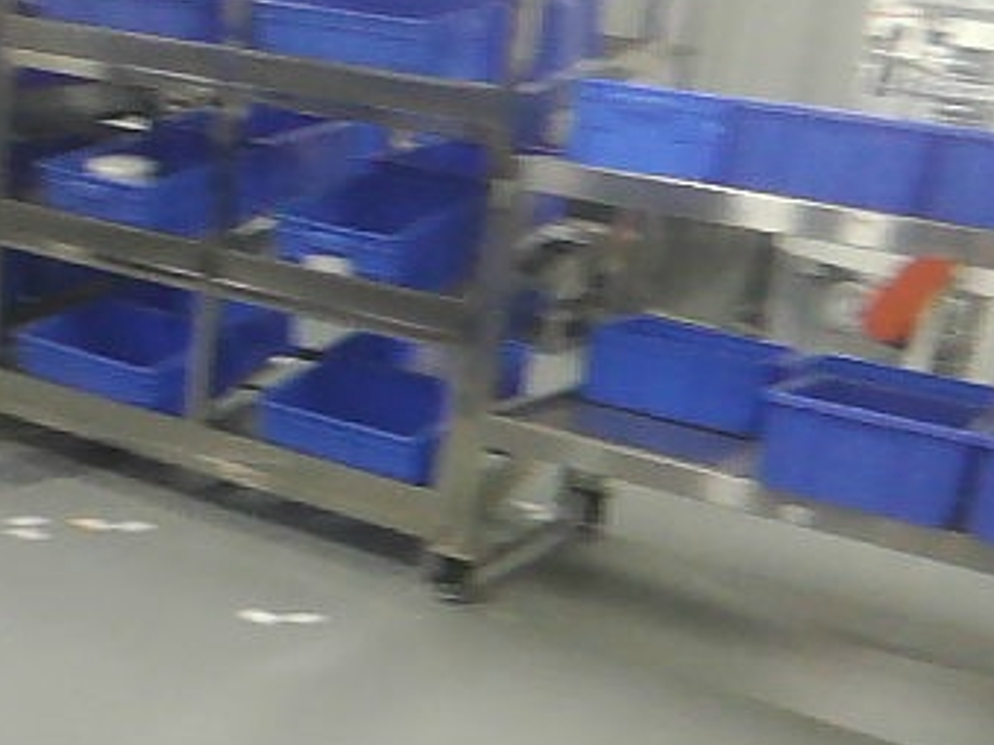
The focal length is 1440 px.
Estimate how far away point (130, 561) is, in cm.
265.7
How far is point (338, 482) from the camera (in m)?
2.55
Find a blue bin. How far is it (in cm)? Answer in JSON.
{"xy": [881, 441], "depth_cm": 219.4}
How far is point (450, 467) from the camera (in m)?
2.67
